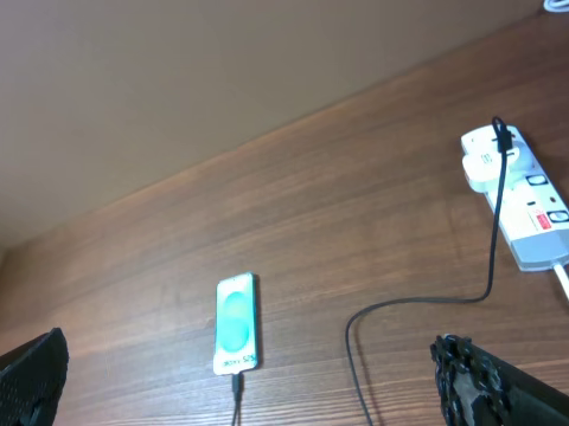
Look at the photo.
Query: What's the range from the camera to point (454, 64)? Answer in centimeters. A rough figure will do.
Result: around 67 cm
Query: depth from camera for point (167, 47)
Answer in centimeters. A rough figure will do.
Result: around 63 cm
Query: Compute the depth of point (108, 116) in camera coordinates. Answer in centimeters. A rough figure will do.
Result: around 72 cm
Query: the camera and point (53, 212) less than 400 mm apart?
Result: no
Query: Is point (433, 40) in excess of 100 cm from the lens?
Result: no
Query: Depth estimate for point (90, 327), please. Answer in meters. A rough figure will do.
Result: around 0.70 m
